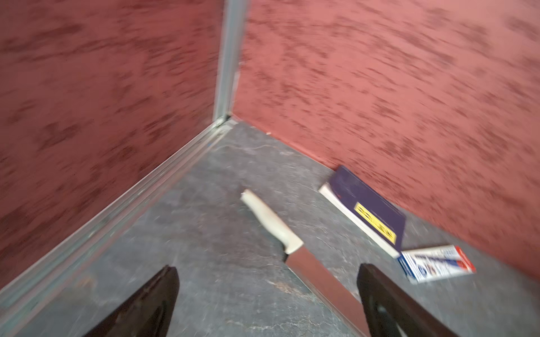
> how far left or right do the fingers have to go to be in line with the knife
5.5 cm to the right
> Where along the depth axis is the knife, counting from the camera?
About 30.2 cm
